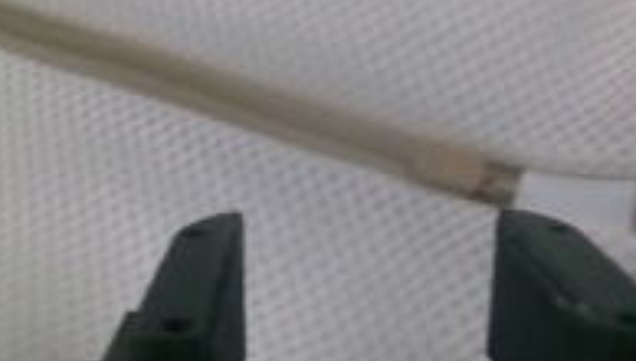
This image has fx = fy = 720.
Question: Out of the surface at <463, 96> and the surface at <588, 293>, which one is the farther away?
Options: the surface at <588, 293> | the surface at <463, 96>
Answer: the surface at <463, 96>

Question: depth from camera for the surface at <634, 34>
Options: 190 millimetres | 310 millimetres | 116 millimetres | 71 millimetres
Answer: 190 millimetres

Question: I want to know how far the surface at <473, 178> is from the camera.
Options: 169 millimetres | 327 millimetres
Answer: 169 millimetres

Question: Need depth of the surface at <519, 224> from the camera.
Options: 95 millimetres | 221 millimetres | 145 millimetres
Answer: 95 millimetres

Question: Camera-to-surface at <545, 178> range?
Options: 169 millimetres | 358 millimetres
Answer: 169 millimetres

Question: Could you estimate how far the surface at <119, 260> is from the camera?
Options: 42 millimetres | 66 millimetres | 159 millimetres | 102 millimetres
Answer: 159 millimetres

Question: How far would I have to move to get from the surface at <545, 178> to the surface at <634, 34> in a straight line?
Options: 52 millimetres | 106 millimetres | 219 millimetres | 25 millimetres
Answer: 52 millimetres

